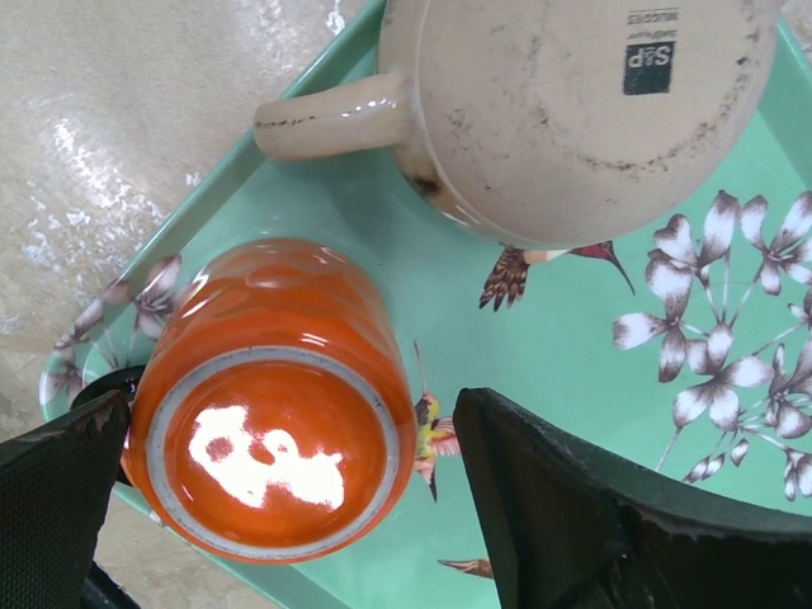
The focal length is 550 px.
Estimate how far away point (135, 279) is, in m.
0.207
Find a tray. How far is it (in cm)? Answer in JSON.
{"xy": [751, 411], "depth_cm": 25.7}
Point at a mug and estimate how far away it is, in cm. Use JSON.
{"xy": [557, 111], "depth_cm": 11.9}
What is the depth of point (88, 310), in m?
0.203
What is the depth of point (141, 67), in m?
0.195
